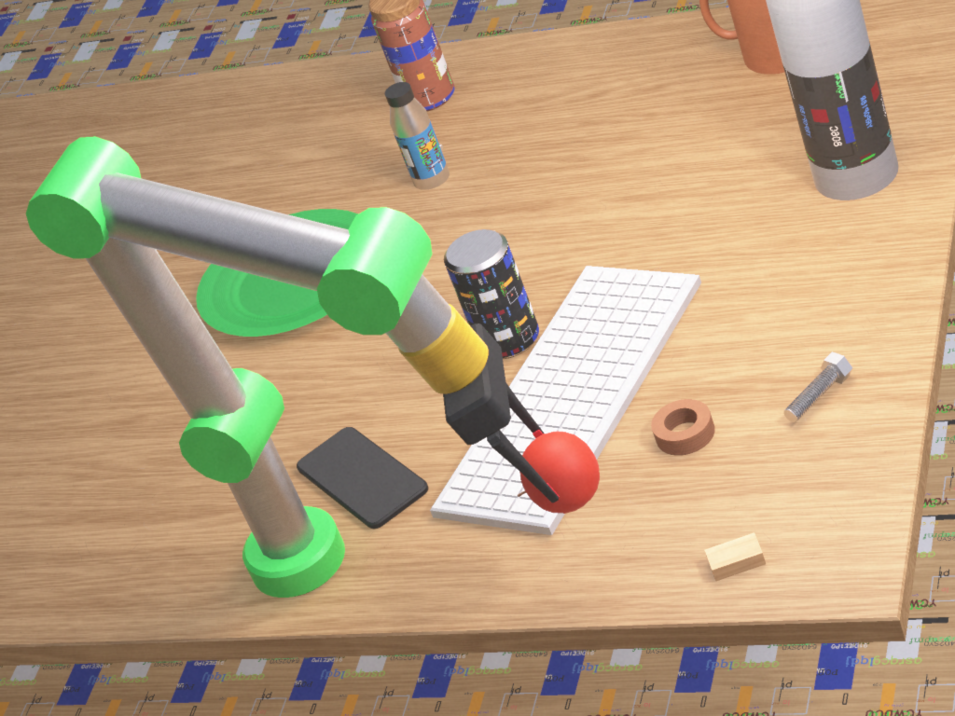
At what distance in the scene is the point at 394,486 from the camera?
2333 millimetres

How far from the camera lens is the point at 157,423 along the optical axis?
8.323ft

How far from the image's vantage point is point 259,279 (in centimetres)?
267.4

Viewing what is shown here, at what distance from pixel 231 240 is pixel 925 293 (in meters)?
0.73

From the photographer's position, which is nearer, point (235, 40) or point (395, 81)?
point (395, 81)

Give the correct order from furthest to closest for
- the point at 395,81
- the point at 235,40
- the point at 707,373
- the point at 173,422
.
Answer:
the point at 235,40 > the point at 395,81 > the point at 173,422 > the point at 707,373

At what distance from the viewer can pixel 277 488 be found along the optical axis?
2.21 meters

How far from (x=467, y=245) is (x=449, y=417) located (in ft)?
1.46

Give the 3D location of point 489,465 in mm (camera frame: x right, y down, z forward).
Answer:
(11, 102, 2301)

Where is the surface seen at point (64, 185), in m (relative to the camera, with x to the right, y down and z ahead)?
(-0.341, -0.143, 2.003)

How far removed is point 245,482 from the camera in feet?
7.21

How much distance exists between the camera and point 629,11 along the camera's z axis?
4.11 meters

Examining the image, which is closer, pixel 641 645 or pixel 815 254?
pixel 641 645

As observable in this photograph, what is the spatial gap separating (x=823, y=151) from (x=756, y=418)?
330 mm

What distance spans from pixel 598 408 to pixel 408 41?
2.114ft

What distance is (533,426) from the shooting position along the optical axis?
2.11m

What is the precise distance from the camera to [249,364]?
8.420 feet
